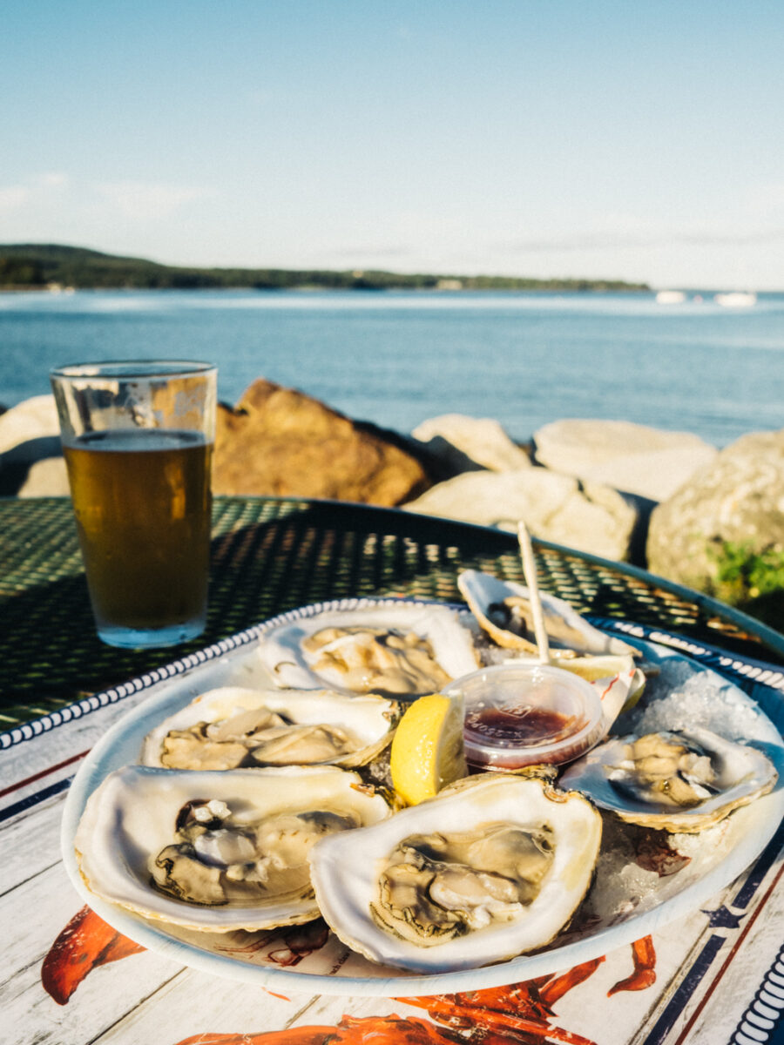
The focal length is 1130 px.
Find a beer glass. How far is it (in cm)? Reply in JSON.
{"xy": [140, 492], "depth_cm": 57.5}
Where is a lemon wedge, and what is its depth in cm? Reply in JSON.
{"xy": [428, 748], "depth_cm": 40.7}
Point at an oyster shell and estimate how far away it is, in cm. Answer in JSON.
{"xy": [215, 841], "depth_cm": 39.3}
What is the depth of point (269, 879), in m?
0.388
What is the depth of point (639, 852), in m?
0.398
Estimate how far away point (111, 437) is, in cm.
57.2
